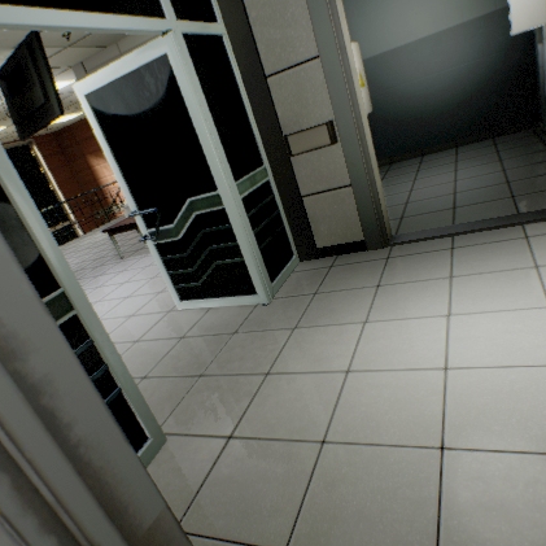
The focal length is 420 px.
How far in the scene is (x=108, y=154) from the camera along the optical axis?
3.40 m

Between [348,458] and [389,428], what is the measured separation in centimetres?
23

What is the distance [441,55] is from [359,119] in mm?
3788

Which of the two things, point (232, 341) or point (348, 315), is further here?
point (232, 341)

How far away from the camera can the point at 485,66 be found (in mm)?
5950

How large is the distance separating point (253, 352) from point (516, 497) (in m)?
1.72

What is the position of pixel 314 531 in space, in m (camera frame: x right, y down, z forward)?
(0.15, 0.93, 1.43)

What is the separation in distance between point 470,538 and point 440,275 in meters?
1.91

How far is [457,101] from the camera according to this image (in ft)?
20.5

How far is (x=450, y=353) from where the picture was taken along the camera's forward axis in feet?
6.83

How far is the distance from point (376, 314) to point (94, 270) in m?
5.49

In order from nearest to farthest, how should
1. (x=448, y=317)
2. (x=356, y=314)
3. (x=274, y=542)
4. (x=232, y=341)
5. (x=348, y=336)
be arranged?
1. (x=274, y=542)
2. (x=448, y=317)
3. (x=348, y=336)
4. (x=356, y=314)
5. (x=232, y=341)

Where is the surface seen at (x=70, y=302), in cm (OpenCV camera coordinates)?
(-88, 14, 183)

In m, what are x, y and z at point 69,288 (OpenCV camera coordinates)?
(-0.88, 0.07, 1.82)

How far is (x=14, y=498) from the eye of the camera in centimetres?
67

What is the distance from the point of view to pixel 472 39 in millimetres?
5877

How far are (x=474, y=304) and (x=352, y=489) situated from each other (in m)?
1.41

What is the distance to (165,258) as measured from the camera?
3664 mm

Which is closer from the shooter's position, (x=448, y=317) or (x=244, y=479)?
(x=244, y=479)

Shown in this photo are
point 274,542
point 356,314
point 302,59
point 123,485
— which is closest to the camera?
point 123,485

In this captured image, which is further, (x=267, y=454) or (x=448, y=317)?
(x=448, y=317)

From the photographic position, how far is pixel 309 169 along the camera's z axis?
364 cm

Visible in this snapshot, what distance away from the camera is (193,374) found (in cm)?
273
